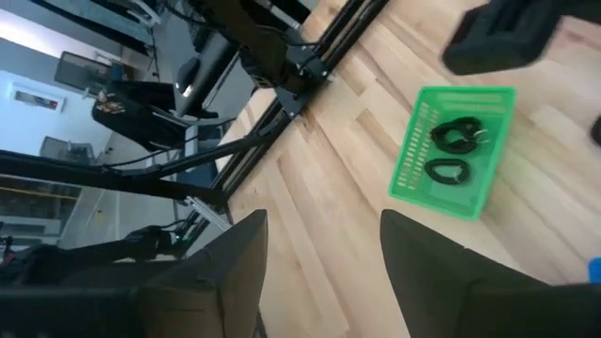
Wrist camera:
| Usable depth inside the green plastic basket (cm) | 5 |
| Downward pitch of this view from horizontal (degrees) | 44 |
